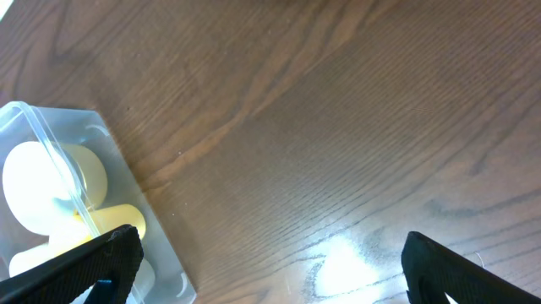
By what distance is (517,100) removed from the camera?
9.66 inches

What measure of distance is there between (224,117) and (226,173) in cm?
6.8

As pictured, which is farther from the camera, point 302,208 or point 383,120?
point 302,208

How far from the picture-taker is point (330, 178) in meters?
0.30

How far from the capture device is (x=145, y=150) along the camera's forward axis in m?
0.36

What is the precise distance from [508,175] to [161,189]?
387 millimetres

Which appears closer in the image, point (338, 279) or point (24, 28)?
point (338, 279)

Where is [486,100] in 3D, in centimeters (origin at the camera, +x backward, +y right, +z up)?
(-25.2, 20.3, 4.7)

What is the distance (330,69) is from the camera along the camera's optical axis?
28.5cm

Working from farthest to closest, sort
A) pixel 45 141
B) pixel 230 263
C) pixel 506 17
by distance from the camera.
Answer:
pixel 230 263, pixel 45 141, pixel 506 17

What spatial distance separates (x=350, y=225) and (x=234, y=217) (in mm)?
139

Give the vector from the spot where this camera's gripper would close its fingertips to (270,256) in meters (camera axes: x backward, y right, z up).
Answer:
(-0.243, 0.004, -0.095)

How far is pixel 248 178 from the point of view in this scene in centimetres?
32.9

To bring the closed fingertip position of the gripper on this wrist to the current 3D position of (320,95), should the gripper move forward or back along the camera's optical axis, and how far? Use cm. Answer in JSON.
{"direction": "forward", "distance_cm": 19.7}

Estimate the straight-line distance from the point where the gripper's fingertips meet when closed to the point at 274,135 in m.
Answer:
0.22

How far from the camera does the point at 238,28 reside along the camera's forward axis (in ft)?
1.00

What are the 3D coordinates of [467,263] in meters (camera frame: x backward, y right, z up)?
(-0.069, 0.050, -0.028)

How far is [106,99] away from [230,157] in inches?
7.61

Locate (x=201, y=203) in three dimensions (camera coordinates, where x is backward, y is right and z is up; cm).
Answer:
(-35.3, -8.5, -6.8)

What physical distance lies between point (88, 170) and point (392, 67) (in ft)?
1.20

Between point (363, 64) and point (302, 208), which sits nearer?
point (363, 64)

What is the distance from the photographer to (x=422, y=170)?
0.28 m

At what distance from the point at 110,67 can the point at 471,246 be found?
46.8 centimetres

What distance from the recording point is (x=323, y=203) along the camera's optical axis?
309 millimetres

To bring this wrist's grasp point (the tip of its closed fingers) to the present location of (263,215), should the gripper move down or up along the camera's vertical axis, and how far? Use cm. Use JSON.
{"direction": "down", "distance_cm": 4.4}

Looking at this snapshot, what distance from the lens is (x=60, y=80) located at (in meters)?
0.38

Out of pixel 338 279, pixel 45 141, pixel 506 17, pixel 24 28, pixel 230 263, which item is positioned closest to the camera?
pixel 506 17
